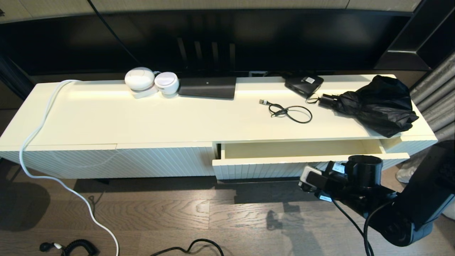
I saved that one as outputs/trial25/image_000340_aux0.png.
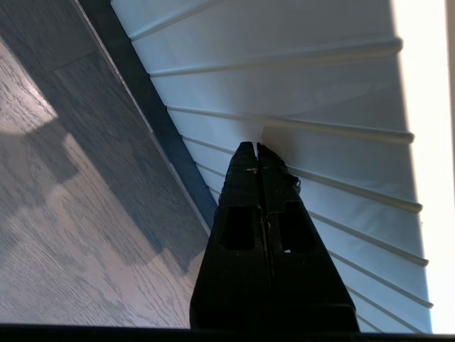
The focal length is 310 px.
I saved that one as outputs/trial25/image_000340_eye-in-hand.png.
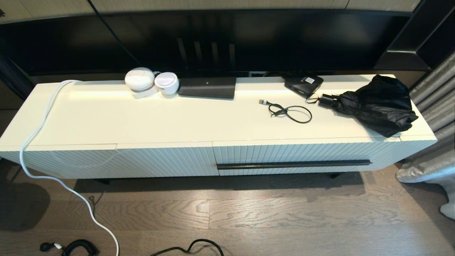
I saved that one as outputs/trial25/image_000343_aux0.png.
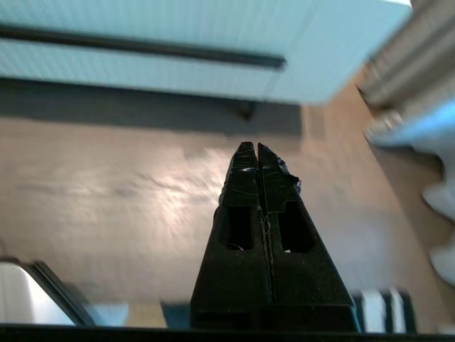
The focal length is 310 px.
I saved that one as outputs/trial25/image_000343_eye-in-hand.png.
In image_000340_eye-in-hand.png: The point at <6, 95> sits 371 mm from the camera.
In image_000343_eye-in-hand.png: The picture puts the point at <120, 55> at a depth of 538 mm.
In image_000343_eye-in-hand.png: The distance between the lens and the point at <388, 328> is 701 mm.
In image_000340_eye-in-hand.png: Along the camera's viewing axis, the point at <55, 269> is 451 mm out.
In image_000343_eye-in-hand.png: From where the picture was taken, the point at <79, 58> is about 556 mm away.
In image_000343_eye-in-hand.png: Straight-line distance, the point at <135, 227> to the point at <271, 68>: 455 mm.
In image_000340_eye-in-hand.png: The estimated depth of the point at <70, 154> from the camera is 427 mm.
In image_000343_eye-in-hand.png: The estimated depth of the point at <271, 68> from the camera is 557 mm.
